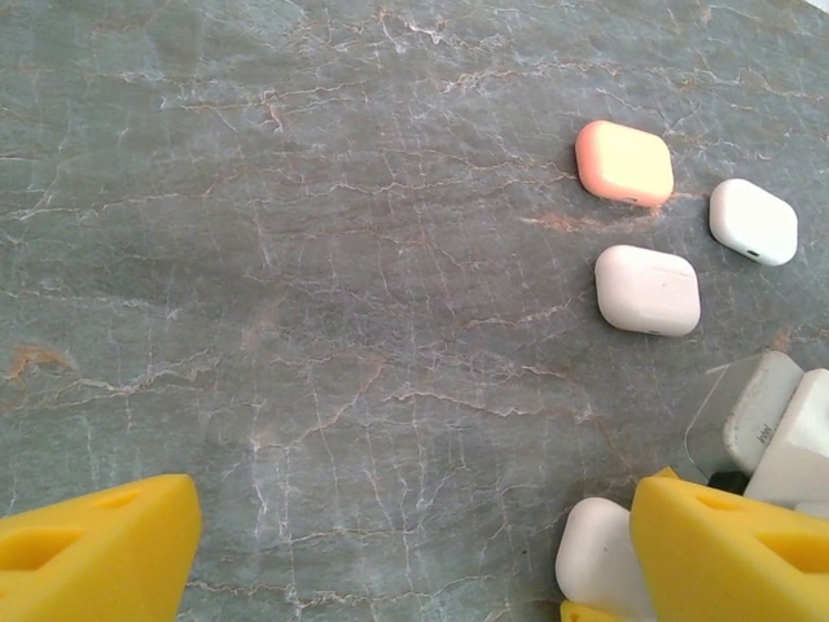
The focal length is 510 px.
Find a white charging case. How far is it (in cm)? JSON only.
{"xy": [755, 223], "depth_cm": 30.2}
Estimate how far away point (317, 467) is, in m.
0.196
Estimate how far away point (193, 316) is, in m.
0.196
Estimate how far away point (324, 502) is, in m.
0.193
